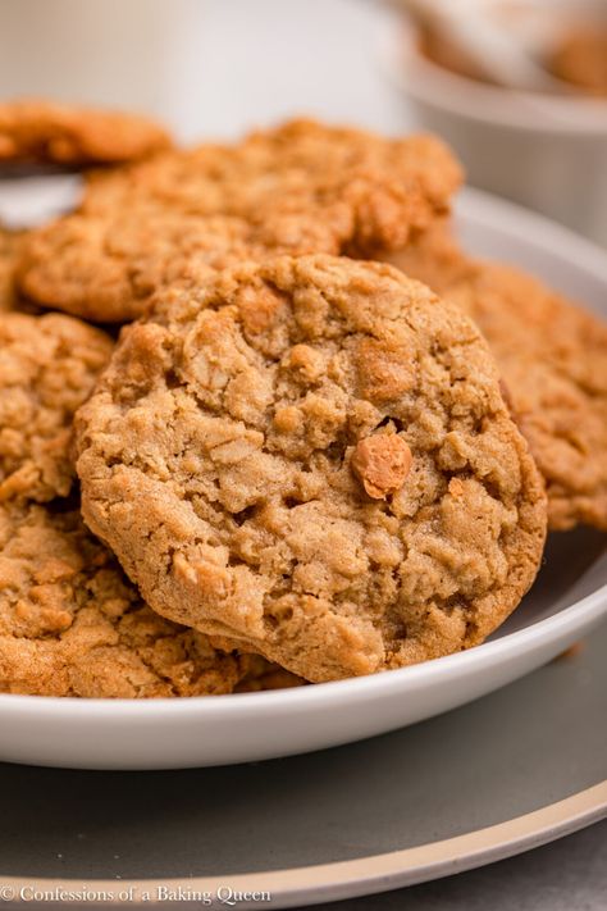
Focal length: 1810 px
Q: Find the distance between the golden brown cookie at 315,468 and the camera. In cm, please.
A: Approximately 29.8cm.
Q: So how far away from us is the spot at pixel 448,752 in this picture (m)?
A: Approximately 0.314m.
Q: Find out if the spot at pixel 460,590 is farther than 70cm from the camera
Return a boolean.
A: False
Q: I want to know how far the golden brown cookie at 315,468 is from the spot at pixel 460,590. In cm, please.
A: Approximately 3.1cm.
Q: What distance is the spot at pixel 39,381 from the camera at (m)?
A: Approximately 0.324m.
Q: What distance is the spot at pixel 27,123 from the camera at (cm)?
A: Approximately 36.8cm.
